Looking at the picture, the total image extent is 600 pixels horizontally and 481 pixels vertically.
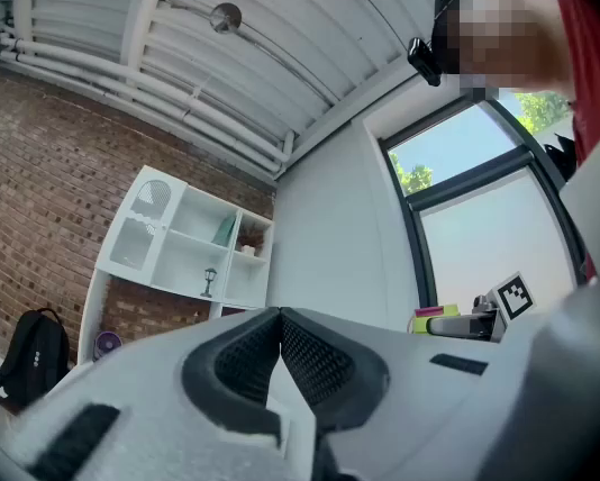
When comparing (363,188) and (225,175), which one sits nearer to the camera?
(363,188)

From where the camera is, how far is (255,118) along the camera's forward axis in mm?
1462

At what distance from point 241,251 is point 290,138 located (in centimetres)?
126.2

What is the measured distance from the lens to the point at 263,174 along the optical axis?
1807 millimetres

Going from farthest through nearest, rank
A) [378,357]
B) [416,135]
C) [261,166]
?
[261,166] > [416,135] > [378,357]

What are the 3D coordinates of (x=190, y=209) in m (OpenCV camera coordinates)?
(-0.827, -0.225, 1.114)

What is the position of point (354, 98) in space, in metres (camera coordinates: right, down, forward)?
(0.499, -1.197, 1.148)

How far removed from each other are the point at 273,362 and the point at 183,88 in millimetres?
2055

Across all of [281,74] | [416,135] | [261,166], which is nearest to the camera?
[281,74]

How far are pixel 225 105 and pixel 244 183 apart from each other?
0.851 m

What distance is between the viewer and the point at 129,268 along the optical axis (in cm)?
60.2

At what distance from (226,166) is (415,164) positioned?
173.7 centimetres

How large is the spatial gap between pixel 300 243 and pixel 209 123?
4.313 ft

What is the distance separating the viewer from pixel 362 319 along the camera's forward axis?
0.811 m

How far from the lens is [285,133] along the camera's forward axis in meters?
1.652

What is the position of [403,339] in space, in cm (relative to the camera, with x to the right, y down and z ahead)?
(4.9, 4.7, 6.9)

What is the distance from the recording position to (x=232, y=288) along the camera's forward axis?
121.8 centimetres

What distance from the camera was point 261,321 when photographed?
0.302 feet

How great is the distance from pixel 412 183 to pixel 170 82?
2.326 metres

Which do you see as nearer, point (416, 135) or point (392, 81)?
point (392, 81)

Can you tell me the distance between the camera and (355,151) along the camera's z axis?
1.198 m

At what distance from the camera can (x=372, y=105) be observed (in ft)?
3.767

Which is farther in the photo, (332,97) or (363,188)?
(332,97)
